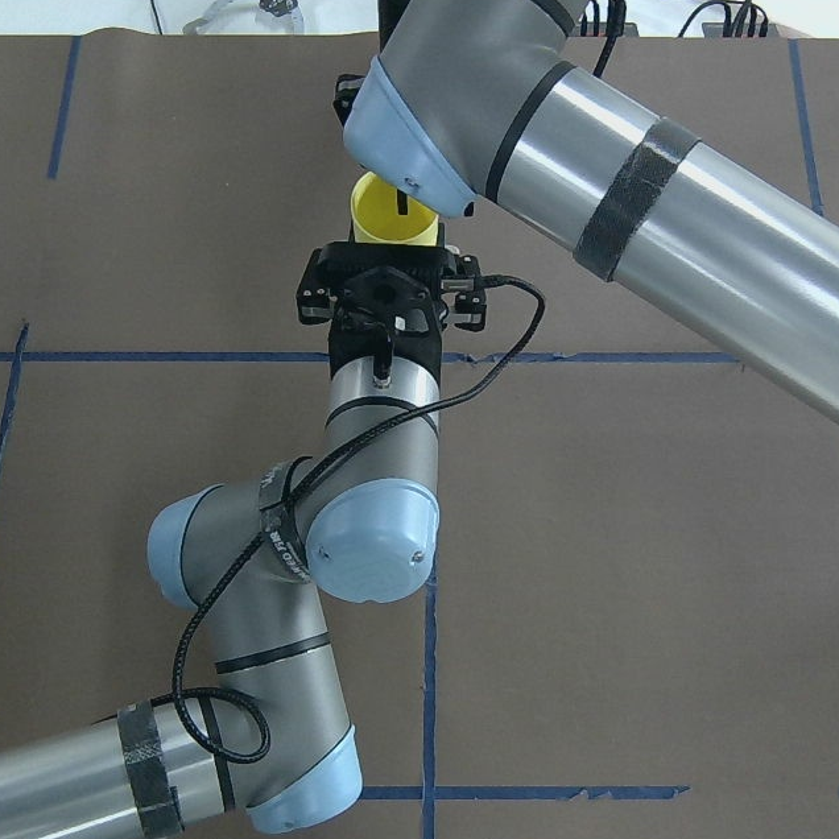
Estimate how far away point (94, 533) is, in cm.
82.9
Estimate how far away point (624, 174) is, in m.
0.42
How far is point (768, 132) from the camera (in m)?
0.99
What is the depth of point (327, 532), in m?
0.53
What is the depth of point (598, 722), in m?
0.78
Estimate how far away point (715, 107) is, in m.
1.01
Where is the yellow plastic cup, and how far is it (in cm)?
(377, 219), 73.9 cm
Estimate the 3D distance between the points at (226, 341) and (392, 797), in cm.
45.3
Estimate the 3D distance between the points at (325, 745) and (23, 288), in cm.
61.1
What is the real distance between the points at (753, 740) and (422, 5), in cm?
62.0
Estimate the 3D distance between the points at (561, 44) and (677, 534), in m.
0.50
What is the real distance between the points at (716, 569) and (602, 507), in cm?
11.5
